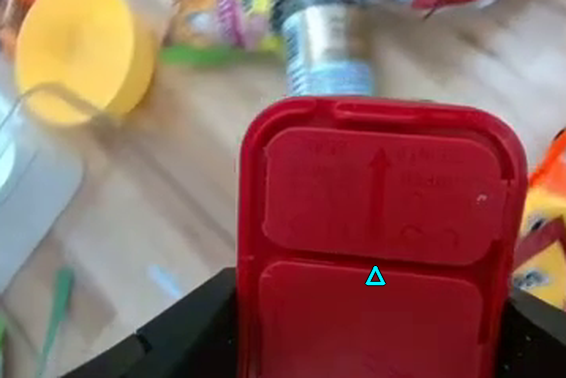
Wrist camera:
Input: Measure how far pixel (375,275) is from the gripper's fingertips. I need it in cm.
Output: 2.3 cm
